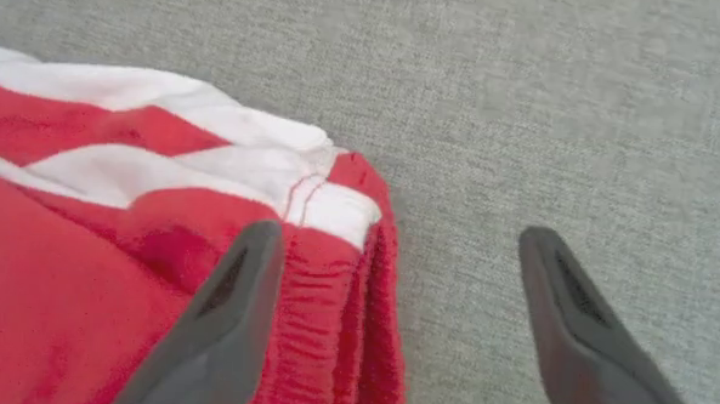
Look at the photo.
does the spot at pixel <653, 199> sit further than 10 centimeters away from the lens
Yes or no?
yes
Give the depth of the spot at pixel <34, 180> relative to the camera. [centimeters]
16 centimeters or so.
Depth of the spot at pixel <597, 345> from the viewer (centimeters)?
It's roughly 8 centimeters from the lens.
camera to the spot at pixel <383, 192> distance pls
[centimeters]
Approximately 15 centimeters.
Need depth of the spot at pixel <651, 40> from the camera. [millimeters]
The spot at pixel <651, 40> sits about 161 millimeters away.
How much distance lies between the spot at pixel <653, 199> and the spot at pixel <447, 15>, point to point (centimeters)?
Around 8 centimeters.
